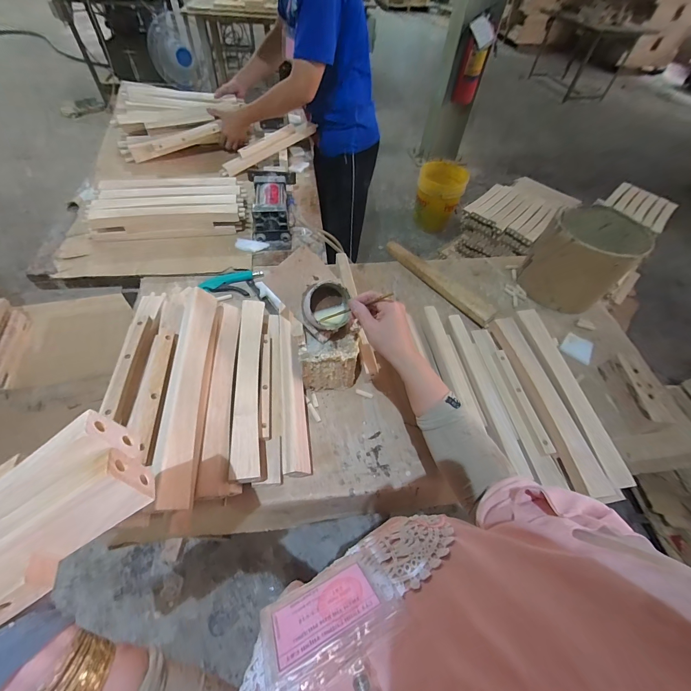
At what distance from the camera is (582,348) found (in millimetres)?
800

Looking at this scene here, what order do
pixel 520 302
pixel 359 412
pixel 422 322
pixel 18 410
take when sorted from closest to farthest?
pixel 359 412
pixel 422 322
pixel 520 302
pixel 18 410

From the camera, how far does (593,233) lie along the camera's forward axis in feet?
2.959

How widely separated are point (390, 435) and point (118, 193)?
40.21 inches

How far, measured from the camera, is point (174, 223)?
36.22 inches

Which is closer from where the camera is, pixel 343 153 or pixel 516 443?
pixel 516 443

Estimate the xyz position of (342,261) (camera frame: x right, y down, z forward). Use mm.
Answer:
(-8, -227, 855)

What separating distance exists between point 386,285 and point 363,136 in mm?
742

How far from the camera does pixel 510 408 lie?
66.3 centimetres

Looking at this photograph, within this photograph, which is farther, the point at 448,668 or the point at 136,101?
the point at 136,101

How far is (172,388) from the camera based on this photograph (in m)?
0.499

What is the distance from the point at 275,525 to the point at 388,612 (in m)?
0.431

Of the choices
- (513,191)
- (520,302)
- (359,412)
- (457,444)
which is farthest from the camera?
(513,191)

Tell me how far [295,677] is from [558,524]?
223 millimetres

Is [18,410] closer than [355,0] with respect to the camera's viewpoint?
No

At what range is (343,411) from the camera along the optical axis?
2.168ft

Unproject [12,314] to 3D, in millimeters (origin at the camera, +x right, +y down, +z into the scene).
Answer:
(-1630, -150, 1543)

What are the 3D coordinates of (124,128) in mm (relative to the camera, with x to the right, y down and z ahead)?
(-790, -776, 1130)

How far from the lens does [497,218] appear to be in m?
1.754

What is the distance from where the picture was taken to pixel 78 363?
155.0cm

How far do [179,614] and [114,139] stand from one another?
1.722 meters

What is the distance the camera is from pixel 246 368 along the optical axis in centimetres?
61.1

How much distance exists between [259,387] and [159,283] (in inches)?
18.40
